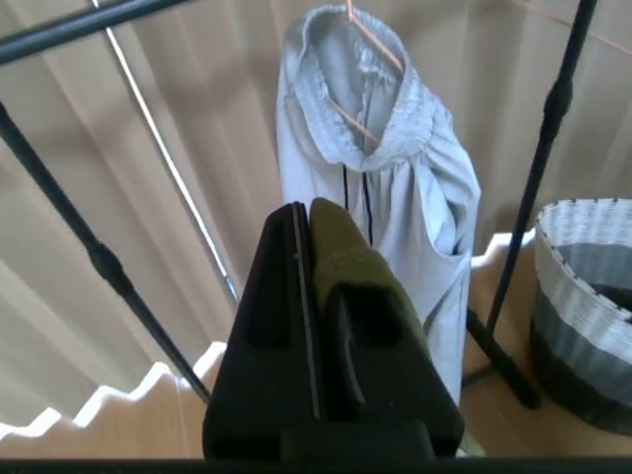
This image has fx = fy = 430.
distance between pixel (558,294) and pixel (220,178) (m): 0.71
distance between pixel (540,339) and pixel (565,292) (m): 0.23
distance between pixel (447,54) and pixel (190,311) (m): 0.79
